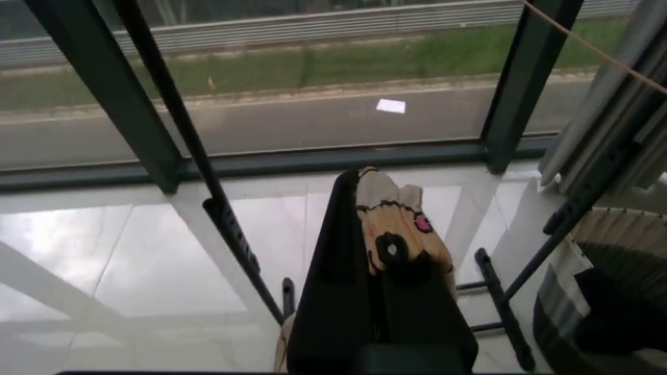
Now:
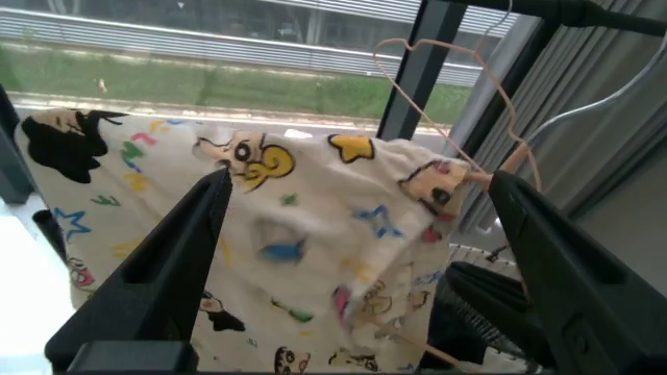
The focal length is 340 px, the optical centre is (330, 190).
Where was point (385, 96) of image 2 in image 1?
[485, 47]
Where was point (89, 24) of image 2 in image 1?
[194, 29]
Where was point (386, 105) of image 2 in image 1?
[488, 58]
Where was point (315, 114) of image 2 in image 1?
[406, 79]
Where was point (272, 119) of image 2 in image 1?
[362, 91]
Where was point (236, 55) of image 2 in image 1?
[323, 32]
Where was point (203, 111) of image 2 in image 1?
[297, 93]
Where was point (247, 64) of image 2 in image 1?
[334, 38]
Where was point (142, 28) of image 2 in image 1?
[235, 22]
